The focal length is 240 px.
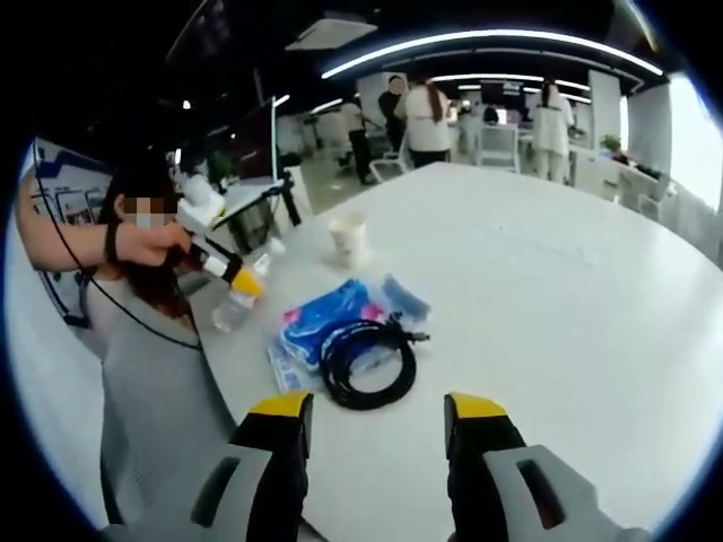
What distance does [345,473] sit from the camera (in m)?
0.173

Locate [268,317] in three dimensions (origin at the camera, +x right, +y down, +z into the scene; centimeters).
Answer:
(-17.4, 6.3, 37.3)

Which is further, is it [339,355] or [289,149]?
[289,149]

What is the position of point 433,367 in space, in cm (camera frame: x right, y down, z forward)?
(7.1, 10.0, 25.6)

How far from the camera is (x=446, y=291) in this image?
1.147 feet

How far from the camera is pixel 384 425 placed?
211 millimetres

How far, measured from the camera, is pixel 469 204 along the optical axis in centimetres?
59.5

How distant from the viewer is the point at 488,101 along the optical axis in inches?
83.85

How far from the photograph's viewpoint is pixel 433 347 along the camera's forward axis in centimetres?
27.8

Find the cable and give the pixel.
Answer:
[367, 356]

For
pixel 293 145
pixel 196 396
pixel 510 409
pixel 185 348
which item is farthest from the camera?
pixel 293 145

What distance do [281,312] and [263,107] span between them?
21.34 inches

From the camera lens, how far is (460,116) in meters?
2.938

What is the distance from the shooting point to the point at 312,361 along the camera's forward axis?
269 mm

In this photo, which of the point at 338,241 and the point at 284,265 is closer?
the point at 338,241

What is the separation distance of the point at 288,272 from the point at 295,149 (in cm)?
487.1

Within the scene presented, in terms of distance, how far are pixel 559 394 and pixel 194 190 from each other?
0.516m

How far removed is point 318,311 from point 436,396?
0.650ft

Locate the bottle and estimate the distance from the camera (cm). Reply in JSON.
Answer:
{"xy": [243, 299], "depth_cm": 32.7}
